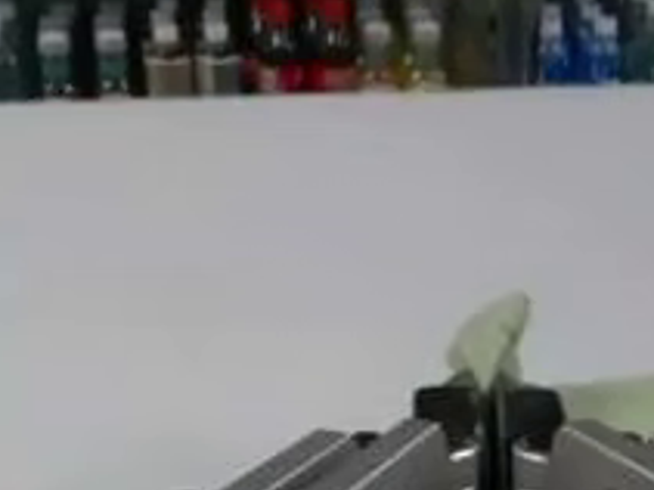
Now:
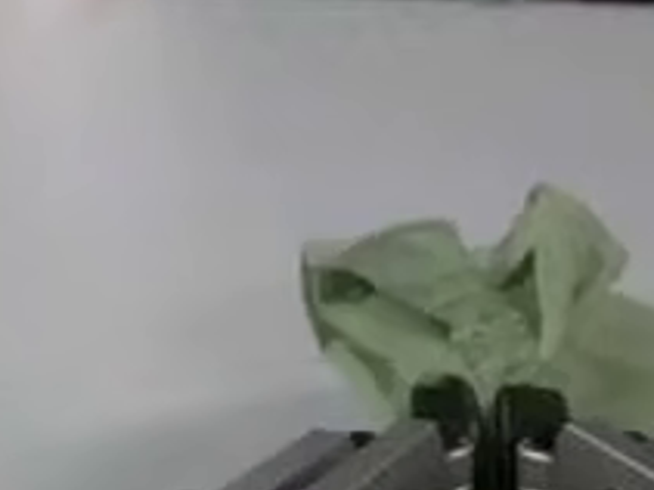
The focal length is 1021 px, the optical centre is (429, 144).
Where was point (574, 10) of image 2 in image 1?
[204, 103]
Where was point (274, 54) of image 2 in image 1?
out of view
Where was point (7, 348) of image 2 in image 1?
out of view
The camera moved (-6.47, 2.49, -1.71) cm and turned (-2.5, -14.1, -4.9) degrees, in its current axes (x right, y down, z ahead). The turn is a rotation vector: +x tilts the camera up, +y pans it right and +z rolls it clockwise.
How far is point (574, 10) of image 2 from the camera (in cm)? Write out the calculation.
Same point in image 1: (204, 103)
Lens distortion: small
Without the rotation = (204, 103) rotated by (2.5, 14.1, 4.9) degrees = (464, 51)
Parallax in x = 464 − 574 = -110 px
Pixels from centre = 464 − 429 = 35 px
Depth = (focal length × move right − pixels from centre × move ahead) / parallax = (1021 × (-6.47) − 35 × (-1.71)) / (-110) = (-6605.87 − (-59.85)) / (-110) = -6546.02 / (-110) = 59.5 cm
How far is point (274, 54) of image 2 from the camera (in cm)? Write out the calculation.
Same point in image 1: out of view, so can't triangulate
Depth by eye ≈ 54.1 cm
